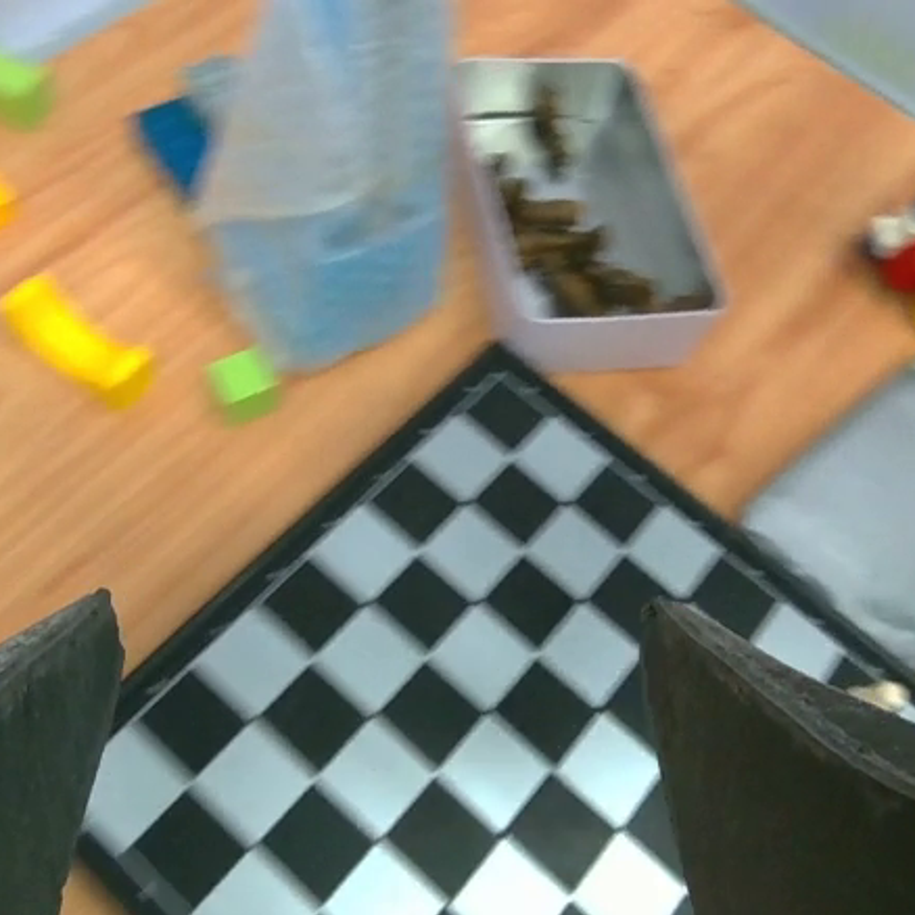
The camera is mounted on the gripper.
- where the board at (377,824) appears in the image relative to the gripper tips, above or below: below
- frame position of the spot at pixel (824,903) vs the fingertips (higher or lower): lower
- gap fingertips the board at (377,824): 243 millimetres
